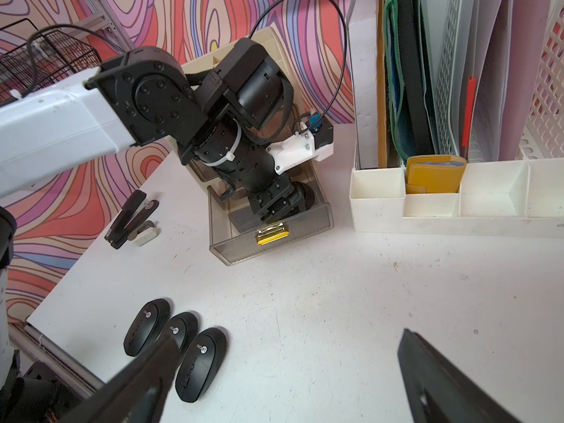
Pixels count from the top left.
Q: What depth would a depth sensor at the camera report for the surface at (17,325), in centimetres? Round it.
A: roughly 58cm
Q: Is the surface at (529,184) in front of the surface at (80,287), as seen from the camera?
A: yes
Q: farther from camera: the surface at (278,215) than the surface at (222,302)?
A: no
Q: Give the depth of the surface at (562,260) relative to the camera. Answer in centimetres. Round it.
A: roughly 32cm
